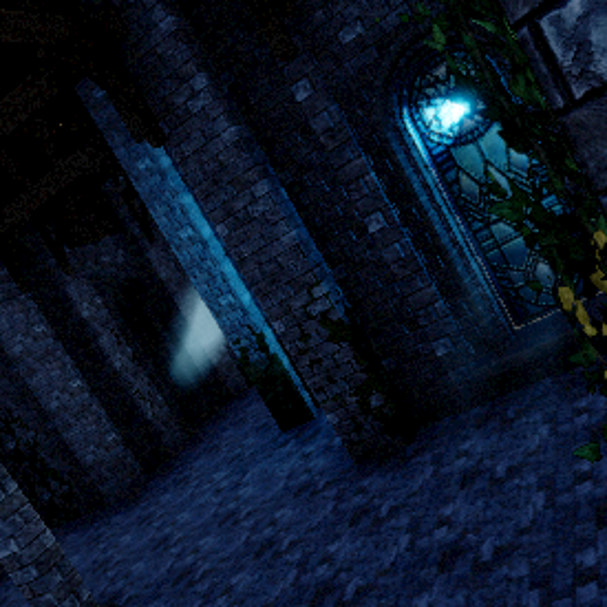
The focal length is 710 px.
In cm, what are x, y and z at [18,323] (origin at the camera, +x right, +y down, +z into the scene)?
(-633, 49, 1581)

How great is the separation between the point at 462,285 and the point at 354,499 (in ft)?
10.2

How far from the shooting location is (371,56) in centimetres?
904

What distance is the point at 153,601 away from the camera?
9.46 metres

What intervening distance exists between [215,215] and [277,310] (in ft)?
5.09

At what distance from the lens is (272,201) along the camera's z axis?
9494mm

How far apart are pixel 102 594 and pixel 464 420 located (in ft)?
20.6

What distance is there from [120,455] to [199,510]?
15.9 feet

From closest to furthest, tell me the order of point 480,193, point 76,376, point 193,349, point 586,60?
point 586,60, point 480,193, point 76,376, point 193,349

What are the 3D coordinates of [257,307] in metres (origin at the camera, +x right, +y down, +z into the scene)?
(-0.91, 0.13, 14.01)

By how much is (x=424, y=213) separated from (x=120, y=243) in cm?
1337

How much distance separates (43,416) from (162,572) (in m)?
7.71

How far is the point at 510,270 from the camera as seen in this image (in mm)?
9584

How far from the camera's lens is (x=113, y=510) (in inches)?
628

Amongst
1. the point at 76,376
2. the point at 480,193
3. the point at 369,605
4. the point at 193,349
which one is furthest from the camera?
the point at 193,349

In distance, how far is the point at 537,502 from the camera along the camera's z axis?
6607 mm

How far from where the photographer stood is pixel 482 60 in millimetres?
1592

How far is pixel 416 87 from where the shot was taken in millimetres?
9351

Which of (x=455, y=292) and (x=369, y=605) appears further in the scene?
(x=455, y=292)

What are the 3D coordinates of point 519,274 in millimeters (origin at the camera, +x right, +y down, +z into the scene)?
(2925, -358, 9562)

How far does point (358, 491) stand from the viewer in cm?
925

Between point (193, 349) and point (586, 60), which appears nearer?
point (586, 60)

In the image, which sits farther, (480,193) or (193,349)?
(193,349)
